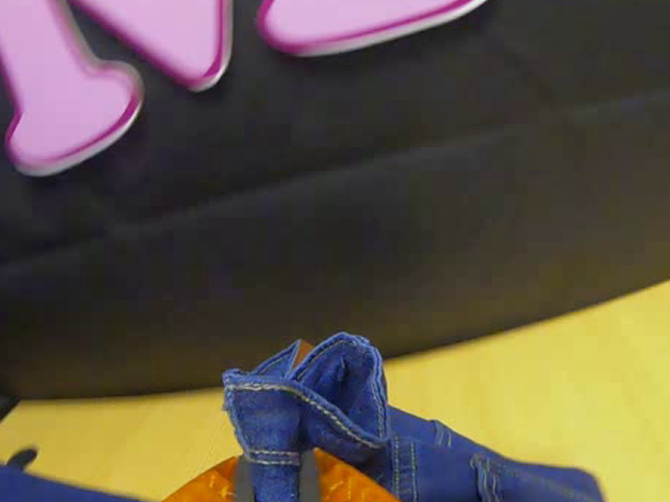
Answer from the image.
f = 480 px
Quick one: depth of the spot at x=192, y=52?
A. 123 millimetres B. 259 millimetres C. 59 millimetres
B.
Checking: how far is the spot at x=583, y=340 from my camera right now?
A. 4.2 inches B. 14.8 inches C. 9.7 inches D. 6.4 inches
B.
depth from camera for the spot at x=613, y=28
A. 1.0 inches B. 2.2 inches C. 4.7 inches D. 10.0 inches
D.
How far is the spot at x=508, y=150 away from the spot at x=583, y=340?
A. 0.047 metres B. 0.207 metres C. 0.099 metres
B.
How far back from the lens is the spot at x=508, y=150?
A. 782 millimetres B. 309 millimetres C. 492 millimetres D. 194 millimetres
B.
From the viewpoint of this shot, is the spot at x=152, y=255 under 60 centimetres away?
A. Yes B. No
A.
